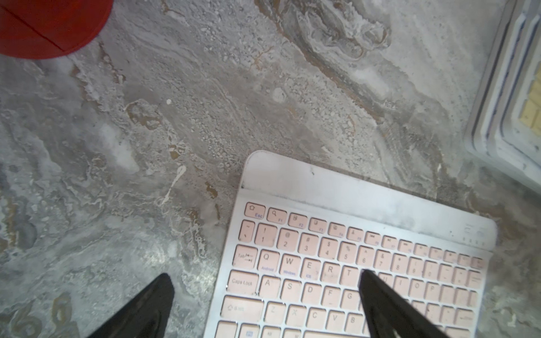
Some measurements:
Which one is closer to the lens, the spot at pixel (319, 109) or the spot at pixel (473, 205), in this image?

It looks like the spot at pixel (319, 109) is nearer.

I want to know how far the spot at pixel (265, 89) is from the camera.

The camera is 13.5 centimeters from the spot at pixel (265, 89).

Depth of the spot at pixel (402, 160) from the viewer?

Around 16.0 centimeters.

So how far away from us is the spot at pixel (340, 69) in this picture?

About 14.6 centimeters.

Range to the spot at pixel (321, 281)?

The depth is 14.4 centimeters.

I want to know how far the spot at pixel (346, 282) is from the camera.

Roughly 14.8 centimeters from the viewpoint.

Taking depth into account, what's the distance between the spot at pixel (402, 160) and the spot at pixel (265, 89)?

I get 12.7 centimeters.

